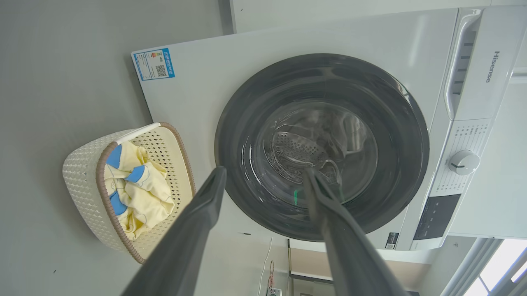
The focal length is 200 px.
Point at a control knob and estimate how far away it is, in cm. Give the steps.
Pixel: (463, 162)
Opposite edges: (453, 155), (475, 170)
Span in pixels = √((475 - 453)² + (170 - 155)²) = 27 px
True span ≈ 5.9 cm
Depth = focal length × true span / span in pixels = 200 × 5.9 / 27 = 43.7 cm
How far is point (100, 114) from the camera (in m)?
0.466
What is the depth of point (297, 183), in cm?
61.2
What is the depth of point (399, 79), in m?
0.405
